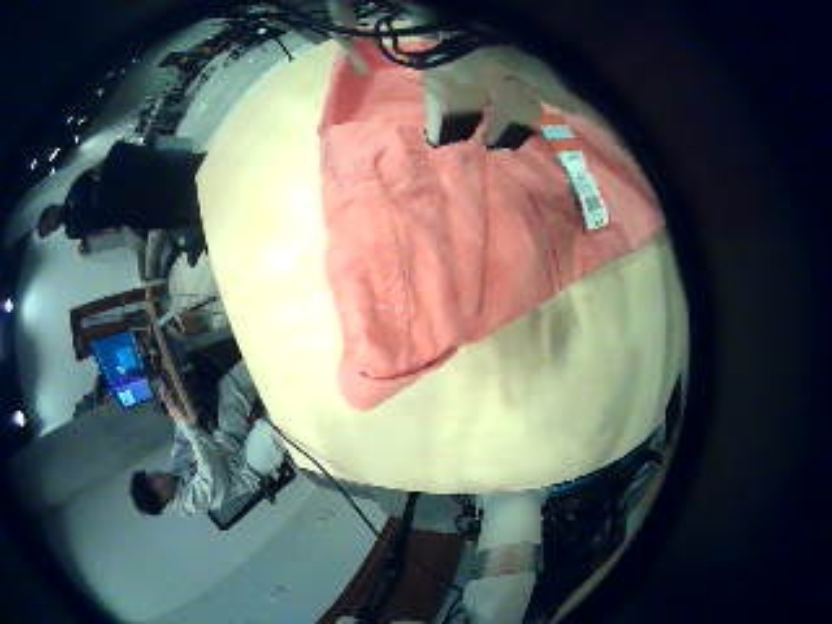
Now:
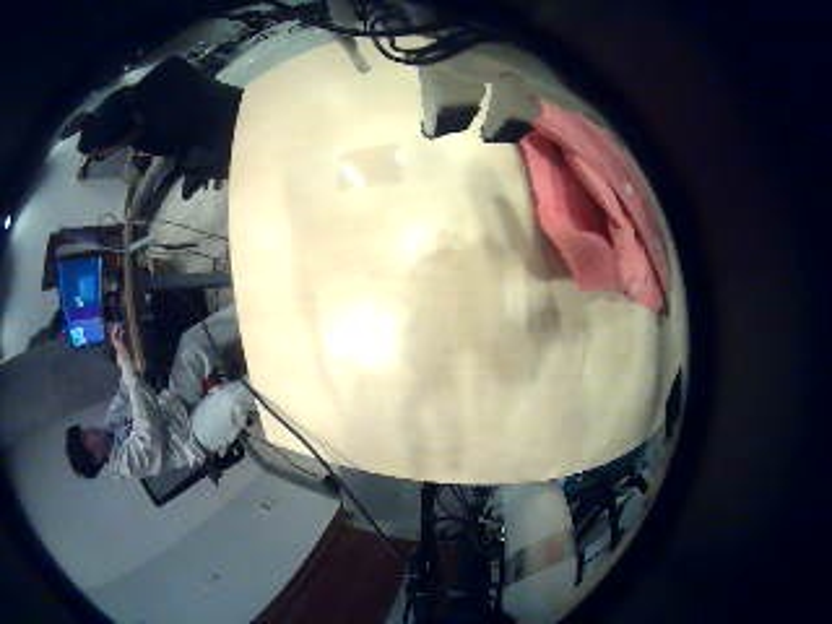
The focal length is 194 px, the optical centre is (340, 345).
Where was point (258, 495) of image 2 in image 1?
[315, 508]
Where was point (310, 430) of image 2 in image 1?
[320, 456]
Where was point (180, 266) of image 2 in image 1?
[208, 320]
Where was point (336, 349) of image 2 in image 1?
[318, 404]
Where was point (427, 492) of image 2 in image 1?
[410, 502]
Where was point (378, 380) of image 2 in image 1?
[348, 423]
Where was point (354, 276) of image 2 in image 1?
[313, 358]
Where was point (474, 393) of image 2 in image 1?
[414, 430]
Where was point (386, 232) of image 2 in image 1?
[322, 326]
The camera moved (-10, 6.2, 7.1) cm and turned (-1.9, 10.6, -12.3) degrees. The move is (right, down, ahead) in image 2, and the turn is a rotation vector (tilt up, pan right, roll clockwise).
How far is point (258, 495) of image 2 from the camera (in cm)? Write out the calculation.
In image 1: (315, 508)
Lens distortion: too large to triangulate
Depth ≈ 132.2 cm
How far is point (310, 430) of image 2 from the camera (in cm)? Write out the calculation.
In image 1: (320, 456)
Lens distortion: too large to triangulate
Depth ≈ 25.8 cm
